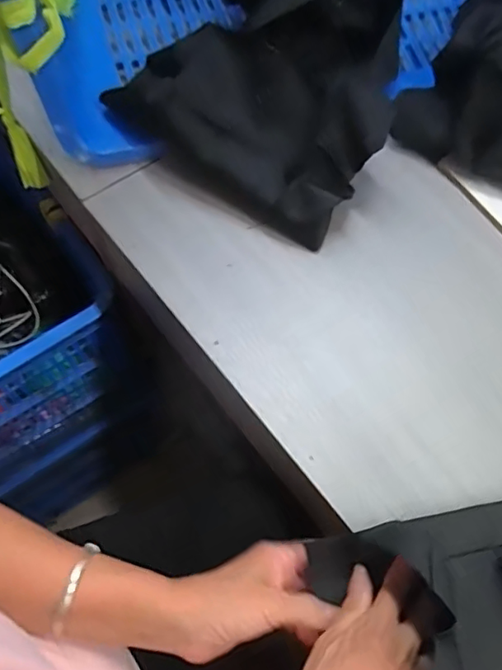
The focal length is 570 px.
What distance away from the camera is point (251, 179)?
0.529 metres

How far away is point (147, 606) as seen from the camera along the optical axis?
1.214 ft

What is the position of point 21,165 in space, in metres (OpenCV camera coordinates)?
(-0.234, -0.171, 0.620)

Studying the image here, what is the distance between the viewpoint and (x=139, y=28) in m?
0.651

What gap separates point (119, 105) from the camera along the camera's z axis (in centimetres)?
56.8

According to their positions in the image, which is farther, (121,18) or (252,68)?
(121,18)

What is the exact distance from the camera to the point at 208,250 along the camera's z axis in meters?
0.542

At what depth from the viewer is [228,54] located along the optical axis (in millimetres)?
527

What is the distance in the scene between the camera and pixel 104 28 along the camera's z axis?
2.127ft

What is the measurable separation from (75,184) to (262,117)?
0.192 metres

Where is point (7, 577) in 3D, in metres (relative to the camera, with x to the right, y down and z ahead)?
(-0.160, 0.163, 0.375)

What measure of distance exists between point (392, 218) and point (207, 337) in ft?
0.696

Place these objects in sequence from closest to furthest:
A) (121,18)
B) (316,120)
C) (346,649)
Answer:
(346,649) < (316,120) < (121,18)

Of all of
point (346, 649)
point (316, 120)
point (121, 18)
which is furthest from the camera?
point (121, 18)

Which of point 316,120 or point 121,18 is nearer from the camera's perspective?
point 316,120

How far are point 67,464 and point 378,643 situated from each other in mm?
716

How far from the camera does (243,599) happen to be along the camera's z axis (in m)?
0.379

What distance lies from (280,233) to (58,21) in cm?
23.5

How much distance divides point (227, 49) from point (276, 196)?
136 millimetres

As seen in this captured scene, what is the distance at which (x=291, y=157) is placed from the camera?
1.715 feet

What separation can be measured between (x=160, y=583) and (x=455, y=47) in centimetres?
53.7

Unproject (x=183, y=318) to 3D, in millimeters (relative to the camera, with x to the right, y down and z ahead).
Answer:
(-58, -12, 515)
